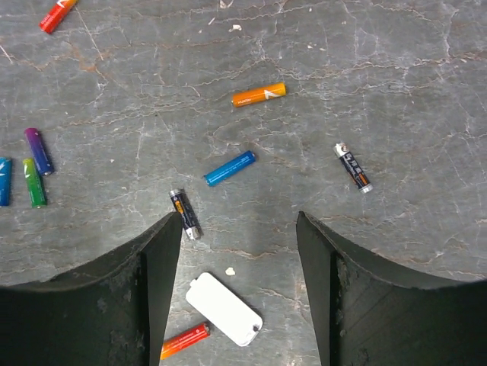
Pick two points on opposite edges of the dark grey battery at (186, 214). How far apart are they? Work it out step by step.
True span ≈ 4.2 cm
Endpoints: (176, 190), (197, 239)
Span in pixels = √((197 − 176)² + (239 − 190)²) = 53 px
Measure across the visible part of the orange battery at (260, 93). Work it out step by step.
True span ≈ 4.3 cm
Endpoints: (232, 101), (285, 88)
Span in pixels = √((285 − 232)² + (101 − 88)²) = 55 px
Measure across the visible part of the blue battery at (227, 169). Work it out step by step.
True span ≈ 4.2 cm
Endpoints: (207, 181), (254, 154)
Span in pixels = √((254 − 207)² + (181 − 154)²) = 54 px
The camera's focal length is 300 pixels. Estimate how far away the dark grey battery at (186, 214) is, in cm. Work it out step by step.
Distance = focal length × true span / span in pixels = 300 × 4.2 / 53 = 23.8 cm
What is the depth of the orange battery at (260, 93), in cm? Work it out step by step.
Distance = focal length × true span / span in pixels = 300 × 4.3 / 55 = 23.5 cm
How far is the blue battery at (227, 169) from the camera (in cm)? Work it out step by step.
Distance = focal length × true span / span in pixels = 300 × 4.2 / 54 = 23.3 cm
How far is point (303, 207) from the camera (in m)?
0.23
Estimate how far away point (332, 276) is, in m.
0.09
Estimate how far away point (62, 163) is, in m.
0.26
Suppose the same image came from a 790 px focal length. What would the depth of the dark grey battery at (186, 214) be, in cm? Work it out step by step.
Distance = focal length × true span / span in pixels = 790 × 4.2 / 53 = 62.6 cm
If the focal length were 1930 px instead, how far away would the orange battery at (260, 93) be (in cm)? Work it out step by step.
Distance = focal length × true span / span in pixels = 1930 × 4.3 / 55 = 150.9 cm
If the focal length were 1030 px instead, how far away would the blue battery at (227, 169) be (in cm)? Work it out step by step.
Distance = focal length × true span / span in pixels = 1030 × 4.2 / 54 = 80.1 cm
